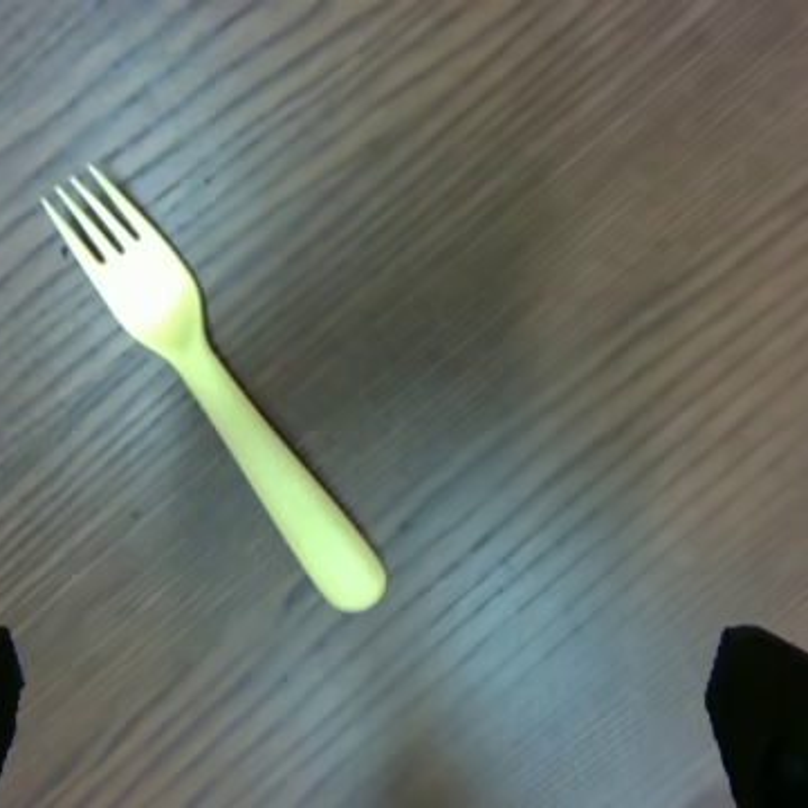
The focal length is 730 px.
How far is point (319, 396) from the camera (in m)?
0.230
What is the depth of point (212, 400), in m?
0.220
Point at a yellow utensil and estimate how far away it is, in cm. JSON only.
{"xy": [138, 270], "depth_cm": 21.1}
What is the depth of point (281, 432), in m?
0.232
